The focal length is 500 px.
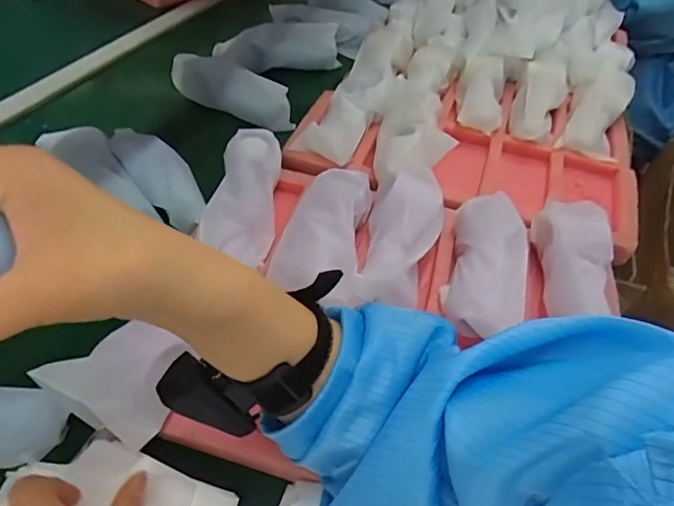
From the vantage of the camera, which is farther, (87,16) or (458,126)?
(87,16)

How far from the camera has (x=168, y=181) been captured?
0.546m

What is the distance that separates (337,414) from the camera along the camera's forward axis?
309mm

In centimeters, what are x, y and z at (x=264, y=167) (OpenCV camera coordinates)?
(-7.8, -9.3, 54.6)

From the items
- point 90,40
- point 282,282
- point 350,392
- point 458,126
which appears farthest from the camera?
point 90,40

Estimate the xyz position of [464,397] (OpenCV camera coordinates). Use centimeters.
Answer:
(7.0, 7.9, 27.6)

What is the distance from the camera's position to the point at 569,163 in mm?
677

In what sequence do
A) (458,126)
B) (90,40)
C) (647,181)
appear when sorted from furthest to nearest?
(647,181)
(90,40)
(458,126)

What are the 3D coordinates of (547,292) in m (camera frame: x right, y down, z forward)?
(0.203, 0.038, 0.487)

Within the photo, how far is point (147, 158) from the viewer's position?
55.9cm

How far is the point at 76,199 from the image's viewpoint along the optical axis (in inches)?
7.99

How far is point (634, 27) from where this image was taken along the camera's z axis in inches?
40.32

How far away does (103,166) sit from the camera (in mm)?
553

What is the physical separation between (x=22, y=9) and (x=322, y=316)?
3.158ft

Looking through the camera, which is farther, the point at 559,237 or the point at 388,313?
the point at 559,237

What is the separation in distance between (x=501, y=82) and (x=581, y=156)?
171mm

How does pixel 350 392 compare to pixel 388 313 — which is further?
pixel 388 313

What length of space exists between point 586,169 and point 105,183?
60.3cm

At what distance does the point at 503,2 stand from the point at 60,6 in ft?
2.663

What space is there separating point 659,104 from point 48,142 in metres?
1.244

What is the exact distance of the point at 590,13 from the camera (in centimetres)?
85.5

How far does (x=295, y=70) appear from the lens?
812 millimetres

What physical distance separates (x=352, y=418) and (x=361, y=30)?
75.2cm
